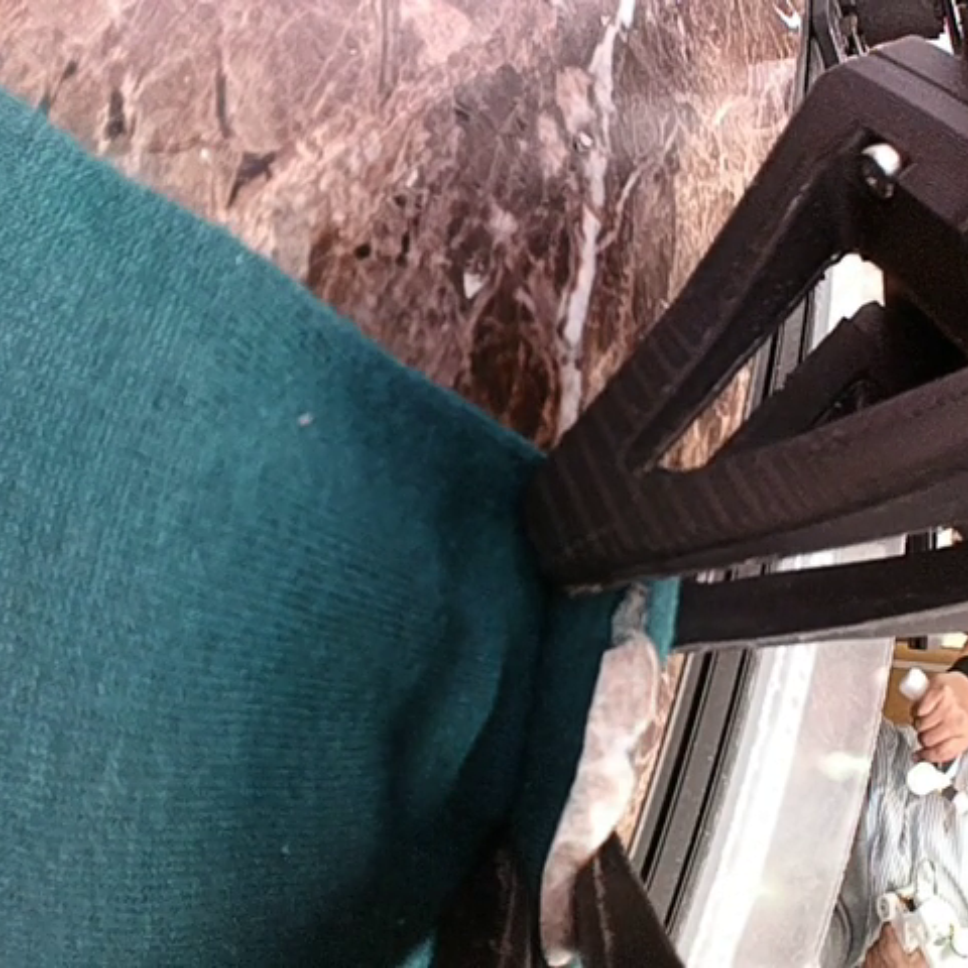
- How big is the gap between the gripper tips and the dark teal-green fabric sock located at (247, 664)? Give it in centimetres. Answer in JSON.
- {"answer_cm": 5.6}
